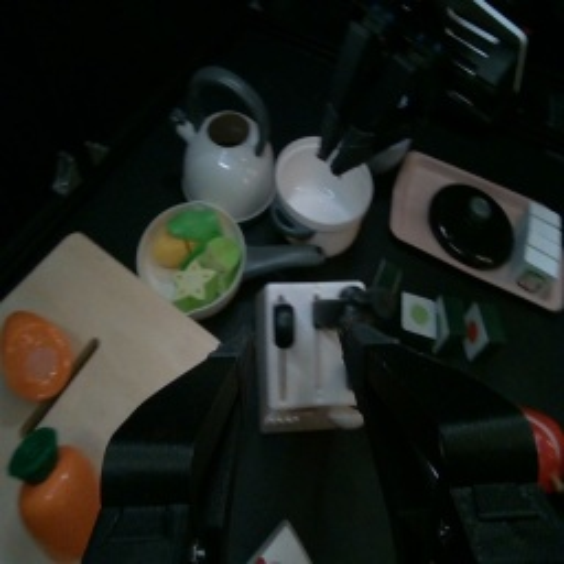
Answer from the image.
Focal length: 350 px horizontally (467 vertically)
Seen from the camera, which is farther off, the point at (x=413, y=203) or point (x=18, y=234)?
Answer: The point at (x=413, y=203).
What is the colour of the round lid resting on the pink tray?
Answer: Black
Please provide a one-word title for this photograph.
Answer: Kitchenware
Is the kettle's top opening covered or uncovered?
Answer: The kettle's top opening is uncovered.
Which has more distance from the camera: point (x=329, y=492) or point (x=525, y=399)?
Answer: Point (x=525, y=399).
